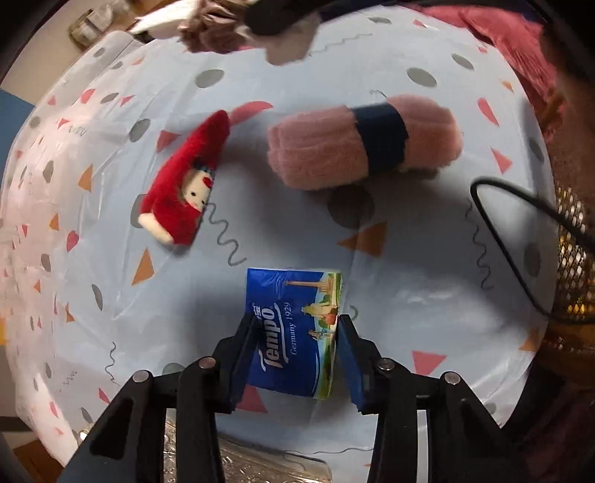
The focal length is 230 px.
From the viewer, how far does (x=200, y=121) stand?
0.165 meters

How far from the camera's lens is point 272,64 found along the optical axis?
16.3 centimetres

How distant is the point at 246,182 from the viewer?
0.512ft

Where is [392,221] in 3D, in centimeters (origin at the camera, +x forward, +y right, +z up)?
(14.1, 6.5, 2.6)

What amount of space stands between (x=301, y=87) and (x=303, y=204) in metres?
0.113

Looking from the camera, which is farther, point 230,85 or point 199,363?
point 230,85

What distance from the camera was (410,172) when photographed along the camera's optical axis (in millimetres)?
142

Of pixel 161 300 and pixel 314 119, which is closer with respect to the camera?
pixel 314 119

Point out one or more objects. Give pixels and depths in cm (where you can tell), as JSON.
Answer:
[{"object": "black cable", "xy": [496, 233]}, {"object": "gold mesh basket", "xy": [573, 260]}, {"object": "red plush doll", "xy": [182, 182], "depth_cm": 12.8}, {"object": "blue Tempo tissue pack", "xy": [292, 297], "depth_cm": 10.3}, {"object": "patterned tablecloth", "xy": [409, 279], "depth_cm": 13.7}, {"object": "navy band", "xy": [380, 139]}]

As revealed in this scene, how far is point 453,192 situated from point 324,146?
10.6cm

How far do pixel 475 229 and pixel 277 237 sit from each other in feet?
0.484

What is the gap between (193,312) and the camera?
0.503 feet

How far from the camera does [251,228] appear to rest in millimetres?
153

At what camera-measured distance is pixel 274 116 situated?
0.158m

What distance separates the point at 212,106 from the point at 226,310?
18.0 cm

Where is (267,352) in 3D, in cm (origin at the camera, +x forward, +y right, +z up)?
(10.5, -1.4, -4.6)

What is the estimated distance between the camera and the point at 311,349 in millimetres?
100

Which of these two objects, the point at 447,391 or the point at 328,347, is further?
the point at 328,347
